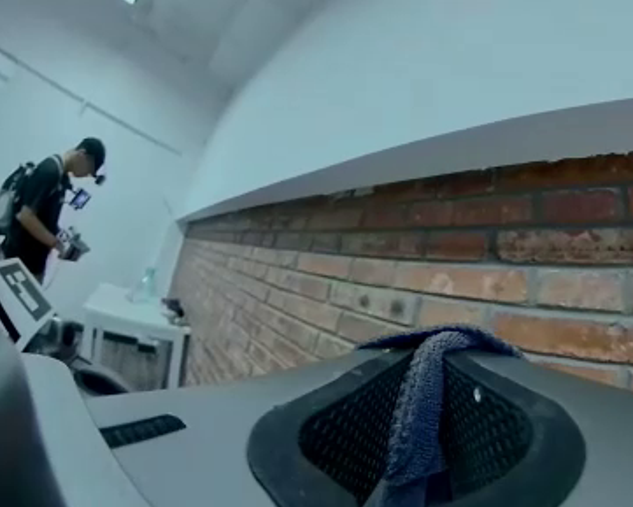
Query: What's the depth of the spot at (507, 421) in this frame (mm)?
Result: Maybe 51mm.
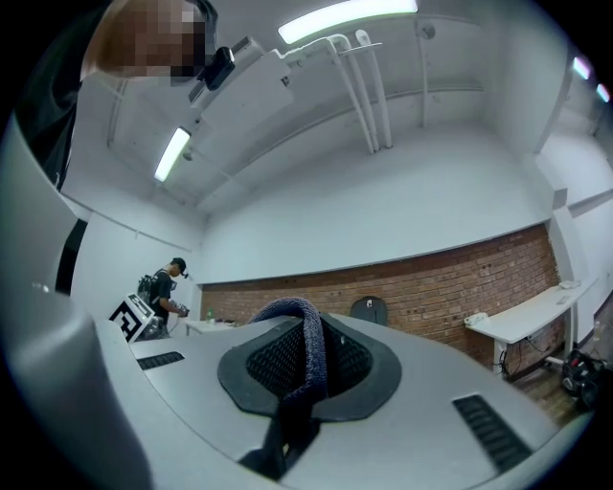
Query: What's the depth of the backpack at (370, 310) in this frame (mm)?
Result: Maybe 1058mm.
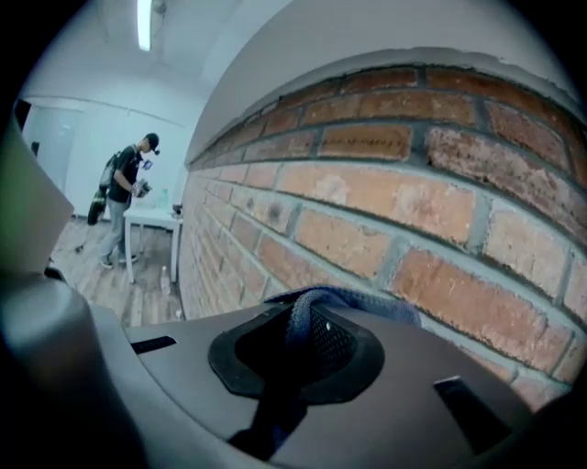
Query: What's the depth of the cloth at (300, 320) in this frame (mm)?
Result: Maybe 88mm.
